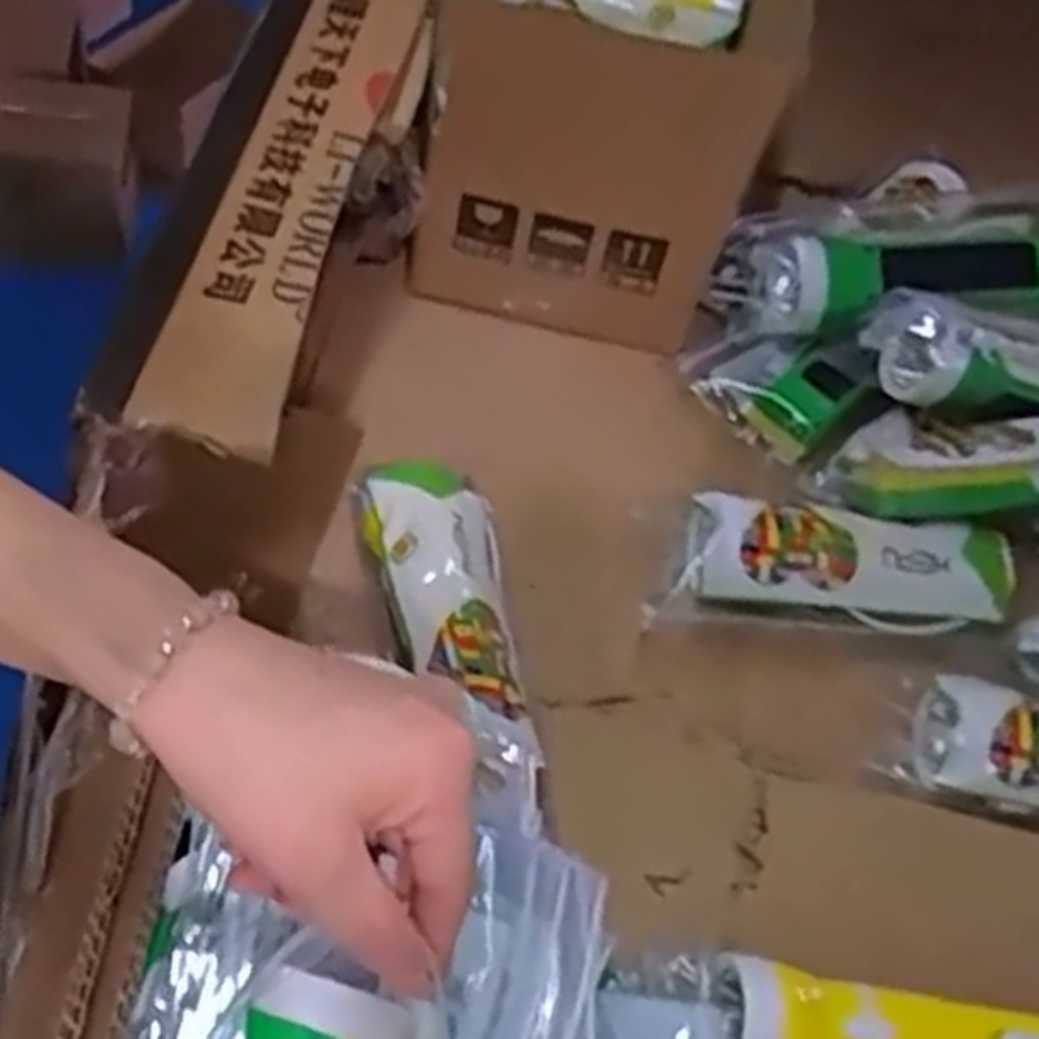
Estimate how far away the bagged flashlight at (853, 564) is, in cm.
64.7
